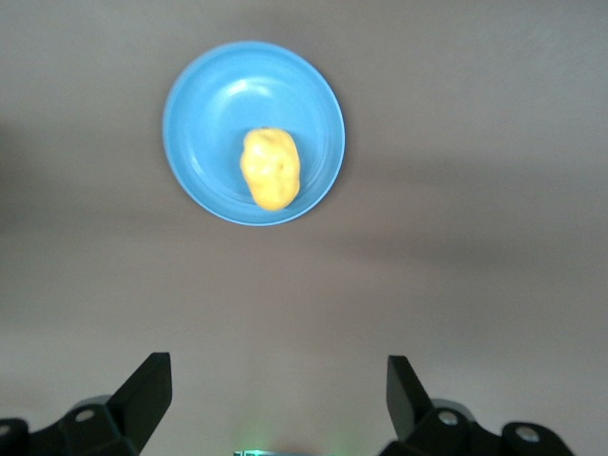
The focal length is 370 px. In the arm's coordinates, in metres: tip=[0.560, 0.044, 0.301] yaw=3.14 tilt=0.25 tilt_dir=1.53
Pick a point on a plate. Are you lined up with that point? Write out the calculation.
Plate: at (245, 85)
Where the gripper would land: (295, 197)
Error right in the image ≈ -0.053 m
Error up in the image ≈ 0.120 m
Image right, in the arm's axes = (cos(yaw), sin(yaw)) = (cos(3.14), sin(3.14)) = (-1.000, 0.002)
Image up, in the arm's axes = (-sin(yaw), cos(yaw)) = (-0.002, -1.000)
Move = error right × image right + error up × image up = -0.053 × (-1.000, 0.002) + 0.120 × (-0.002, -1.000) = (0.053, -0.120) m
Goal = tip + move = (0.560, 0.044) + (0.053, -0.120) = (0.613, -0.076) m
Length of the move = √(0.053² + (-0.120)²) = 0.131 m
Lined up (within 0.02 m)? 0.131 ≥ 0.02, so no
